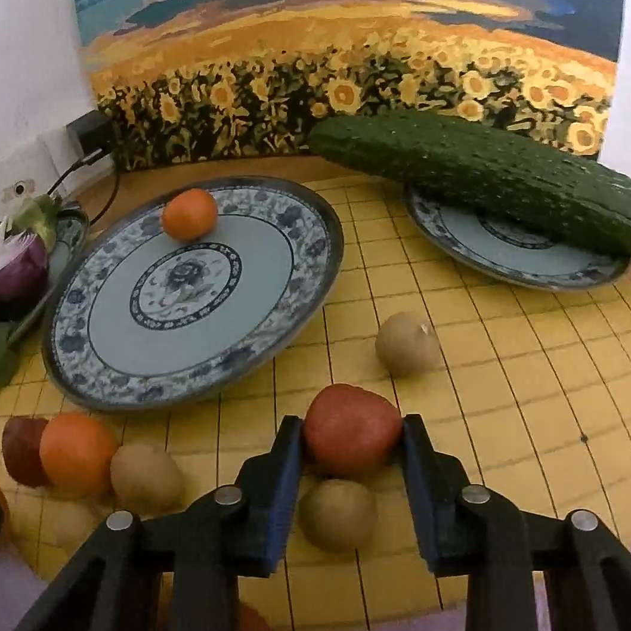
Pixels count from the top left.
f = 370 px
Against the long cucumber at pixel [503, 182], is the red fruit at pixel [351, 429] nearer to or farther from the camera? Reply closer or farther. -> Closer
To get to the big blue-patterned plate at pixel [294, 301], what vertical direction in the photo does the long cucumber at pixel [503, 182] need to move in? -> Down
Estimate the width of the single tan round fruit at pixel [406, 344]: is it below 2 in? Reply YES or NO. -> YES
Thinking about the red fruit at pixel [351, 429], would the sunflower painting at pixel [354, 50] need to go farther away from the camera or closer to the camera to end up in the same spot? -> Closer
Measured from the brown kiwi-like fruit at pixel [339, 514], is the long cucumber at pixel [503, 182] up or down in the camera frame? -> Up
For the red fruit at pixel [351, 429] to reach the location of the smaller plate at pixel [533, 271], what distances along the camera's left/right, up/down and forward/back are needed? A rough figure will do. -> Right 4 in, then up 2 in, then forward 3 in
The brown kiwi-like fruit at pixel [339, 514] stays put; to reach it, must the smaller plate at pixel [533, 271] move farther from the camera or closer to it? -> Closer
